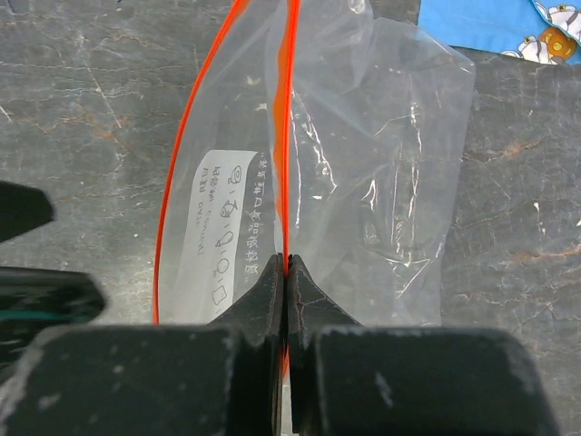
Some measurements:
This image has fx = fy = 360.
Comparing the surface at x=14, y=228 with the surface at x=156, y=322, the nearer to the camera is the surface at x=14, y=228.
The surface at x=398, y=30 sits 30.9 centimeters from the camera.
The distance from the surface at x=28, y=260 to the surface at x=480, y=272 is 39.8 centimeters.
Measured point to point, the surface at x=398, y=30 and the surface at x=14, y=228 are 31.5 centimeters apart.
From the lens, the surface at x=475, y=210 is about 32.2 centimeters away.
